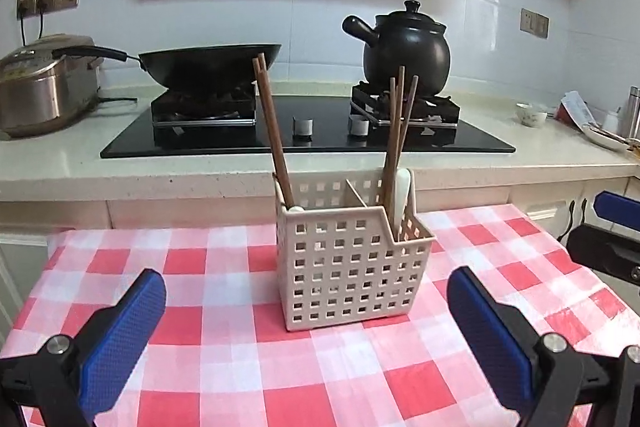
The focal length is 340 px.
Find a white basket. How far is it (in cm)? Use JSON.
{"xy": [343, 267], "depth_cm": 30.1}
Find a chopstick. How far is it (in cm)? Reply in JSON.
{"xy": [259, 67], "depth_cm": 27.7}
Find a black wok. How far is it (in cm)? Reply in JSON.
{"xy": [201, 70], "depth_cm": 59.8}
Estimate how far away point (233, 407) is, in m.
0.240
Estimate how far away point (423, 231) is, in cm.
32.7
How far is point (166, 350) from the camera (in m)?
0.288
